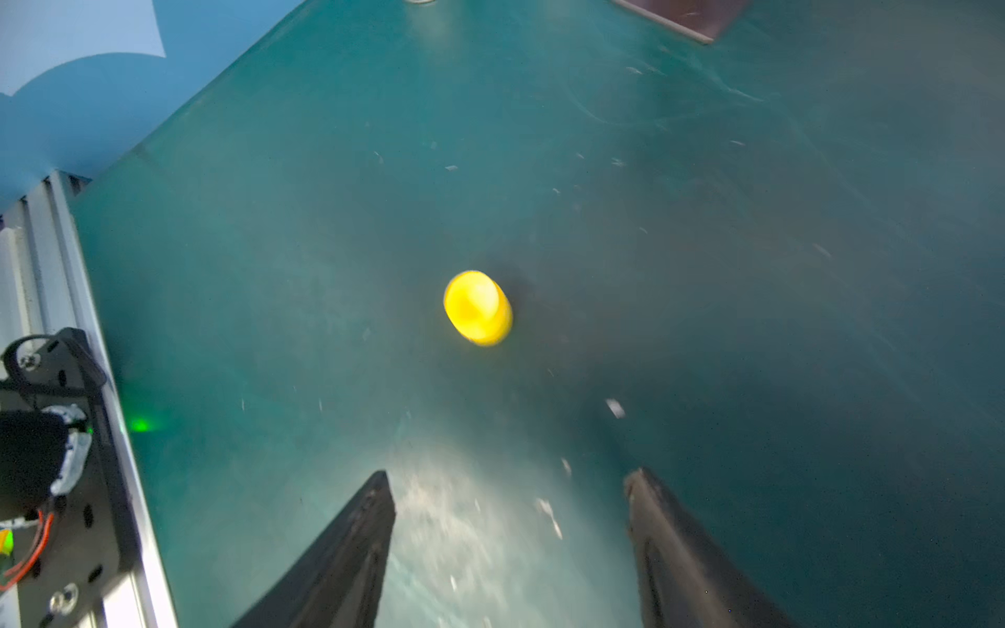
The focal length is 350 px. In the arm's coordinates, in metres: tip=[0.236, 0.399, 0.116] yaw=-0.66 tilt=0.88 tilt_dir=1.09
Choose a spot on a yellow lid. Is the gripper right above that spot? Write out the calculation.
Yellow lid: pixel (477, 307)
Where the gripper would land: (543, 477)
Gap right in the image ≈ -0.029 m
Gap up in the image ≈ 0.076 m
Image right, in the arm's axes = (cos(yaw), sin(yaw)) = (cos(-0.66), sin(-0.66)) = (0.790, -0.613)
Image up, in the arm's axes = (-sin(yaw), cos(yaw)) = (0.613, 0.790)
Move = gap right × image right + gap up × image up = -0.029 × (0.790, -0.613) + 0.076 × (0.613, 0.790) = (0.024, 0.078) m
Target = tip + move = (0.236, 0.399) + (0.024, 0.078) = (0.260, 0.477) m
Distance to move = √(0.024² + 0.078²) = 0.082 m
Lined up (within 0.02 m)? 0.082 ≥ 0.02, so no
